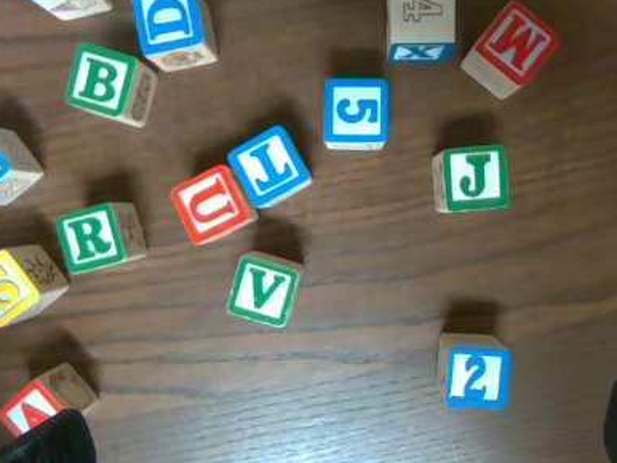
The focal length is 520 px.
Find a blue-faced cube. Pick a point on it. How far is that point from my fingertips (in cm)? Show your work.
Where the fingertips would meet: pixel (330, 443), depth: about 9.5 cm
Blue-faced cube: pixel (171, 13), depth: about 24.4 cm
Ahead = object depth - fingertip depth = 24.4 - 9.5 = 14.9 cm
Right of the fingertips: about -7.6 cm
Down from the fingertips: about -14.8 cm
Straight-line distance = sqrt(ahead^2 + right^2 + down^2) = sqrt(14.9^2 + (-7.6)^2 + (-14.8)^2) = 22.3 cm
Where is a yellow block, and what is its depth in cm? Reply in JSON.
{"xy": [2, 289], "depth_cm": 25.8}
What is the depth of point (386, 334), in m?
0.284
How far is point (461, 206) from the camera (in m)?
0.248
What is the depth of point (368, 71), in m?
0.274
